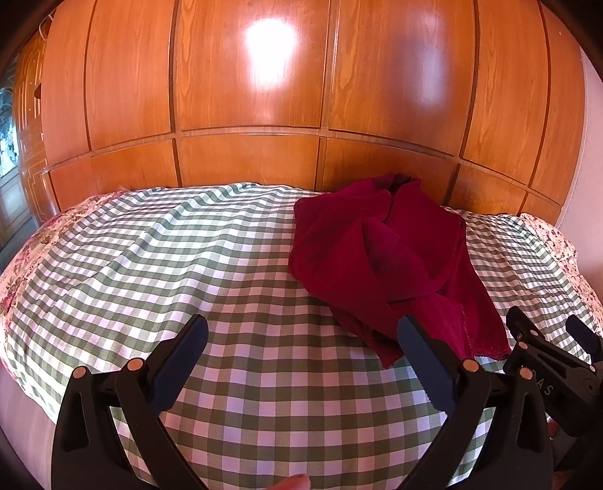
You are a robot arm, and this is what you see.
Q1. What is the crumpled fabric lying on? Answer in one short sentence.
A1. It is lying on a checked cover.

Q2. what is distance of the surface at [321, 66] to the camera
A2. 401 mm

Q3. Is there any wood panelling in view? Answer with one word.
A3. Yes

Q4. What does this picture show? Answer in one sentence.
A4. A crumpled dark red cloth lies on a green-and-white checked cover in front of a wood-panelled surface, with black gripper fingers in the foreground.

